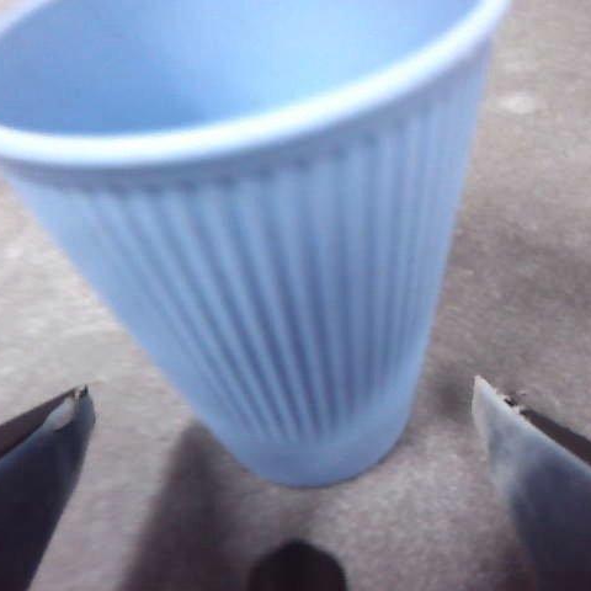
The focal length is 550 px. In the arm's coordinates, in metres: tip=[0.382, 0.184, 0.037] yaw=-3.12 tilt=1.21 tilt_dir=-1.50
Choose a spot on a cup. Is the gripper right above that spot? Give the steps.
Cup: at (244, 235)
Spot straight below the gripper: (298, 453)
Error right in the image ≈ 0.002 m
Error up in the image ≈ -0.027 m (as if seen from straight overhead; perspective puts the point's pixel above the landing spot)
Image right, in the arm's axes = (cos(yaw), sin(yaw)) = (cos(-3.12), sin(-3.12)) = (-1.000, -0.022)
Image up, in the arm's axes = (-sin(yaw), cos(yaw)) = (0.022, -1.000)
Move = error right × image right + error up × image up = 0.002 × (-1.000, -0.022) + (-0.027) × (0.022, -1.000) = (-0.003, 0.027) m
New position = tip + move = (0.382, 0.184) + (-0.003, 0.027) = (0.379, 0.211) m
Length of the move = √((-0.003)² + 0.027²) = 0.027 m
Lined up (within 0.02 m)? 0.027 ≥ 0.02, so no
